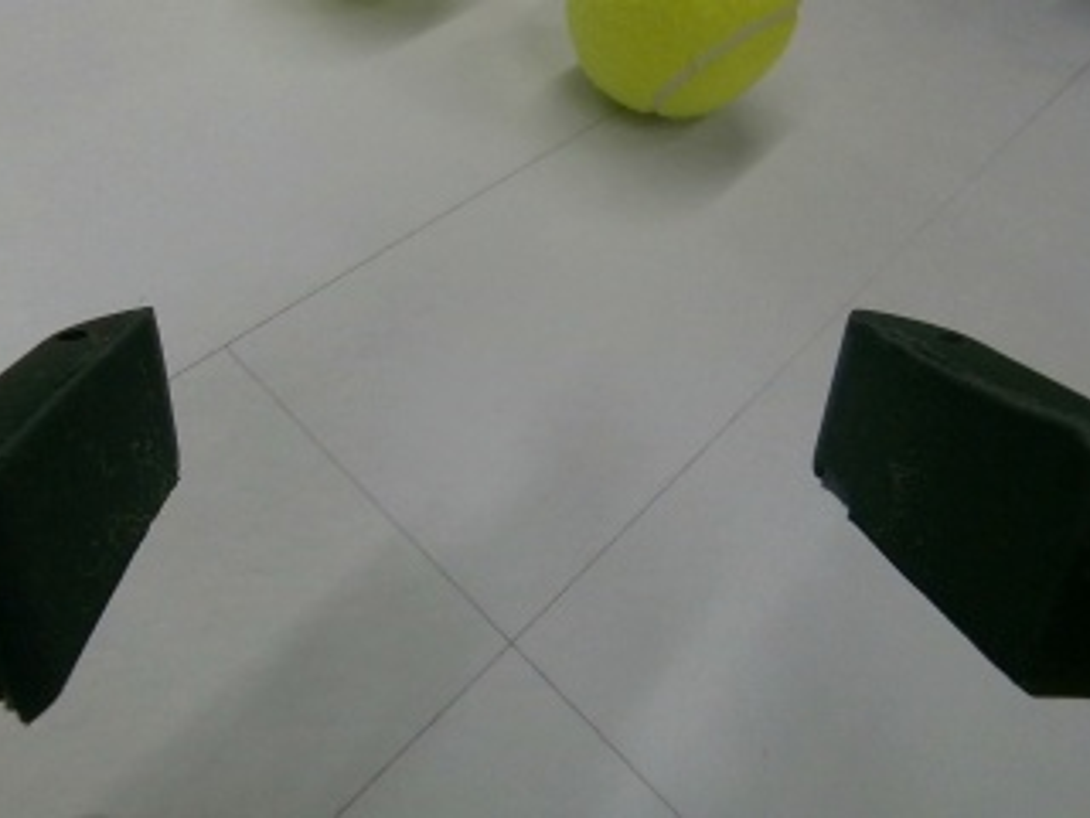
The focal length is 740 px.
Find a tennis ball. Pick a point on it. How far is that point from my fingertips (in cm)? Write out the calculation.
Where the fingertips would meet: pixel (481, 377), depth ≈ 10.8 cm
Tennis ball: pixel (676, 56), depth ≈ 19.5 cm
Ahead = object depth − fingertip depth = 19.5 − 10.8 = 8.7 cm
Right of the fingertips ≈ 5.5 cm
Down from the fingertips ≈ -8.9 cm
Distance = √(ahead² + right² + down²) = √(8.7² + 5.5² + (-8.9)²) = 13.6 cm
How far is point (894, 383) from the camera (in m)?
0.082
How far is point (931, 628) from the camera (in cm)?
14.5
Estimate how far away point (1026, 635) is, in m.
0.067
